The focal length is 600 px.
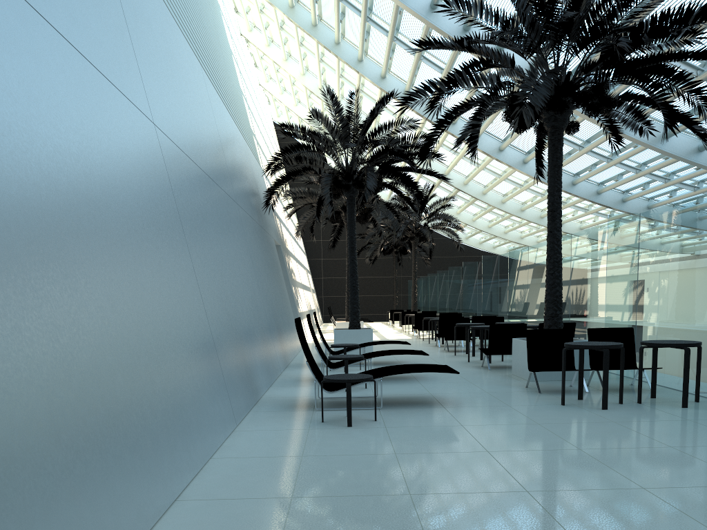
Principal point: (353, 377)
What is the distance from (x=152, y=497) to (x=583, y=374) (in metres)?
5.99

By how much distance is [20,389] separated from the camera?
2596 mm

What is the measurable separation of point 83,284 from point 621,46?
7448 mm

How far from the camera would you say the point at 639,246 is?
9.56 metres

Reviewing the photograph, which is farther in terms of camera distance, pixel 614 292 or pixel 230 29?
pixel 230 29

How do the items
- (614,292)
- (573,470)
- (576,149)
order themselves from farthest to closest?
1. (576,149)
2. (614,292)
3. (573,470)

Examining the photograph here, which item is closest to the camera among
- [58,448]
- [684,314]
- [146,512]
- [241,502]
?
[58,448]

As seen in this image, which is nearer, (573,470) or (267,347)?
(573,470)

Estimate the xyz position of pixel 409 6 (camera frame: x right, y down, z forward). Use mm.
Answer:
(1363, -9089, 14764)

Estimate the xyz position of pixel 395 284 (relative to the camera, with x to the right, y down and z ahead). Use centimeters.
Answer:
(261, -569, 3707)

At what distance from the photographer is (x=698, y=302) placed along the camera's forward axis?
8021mm

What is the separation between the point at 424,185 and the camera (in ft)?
93.5

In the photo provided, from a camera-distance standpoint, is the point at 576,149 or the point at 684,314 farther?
the point at 576,149

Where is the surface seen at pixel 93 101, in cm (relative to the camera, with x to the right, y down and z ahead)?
(-194, -205, 448)

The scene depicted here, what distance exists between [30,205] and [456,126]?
2024cm

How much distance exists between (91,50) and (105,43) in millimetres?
547

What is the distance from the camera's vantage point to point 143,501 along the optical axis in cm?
361

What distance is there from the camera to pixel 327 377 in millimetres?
6724

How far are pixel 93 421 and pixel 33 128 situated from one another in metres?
1.68

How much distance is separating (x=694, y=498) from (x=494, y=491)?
1.30 meters

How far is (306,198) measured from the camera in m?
20.1

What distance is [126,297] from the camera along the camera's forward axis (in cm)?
416

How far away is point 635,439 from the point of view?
568 centimetres
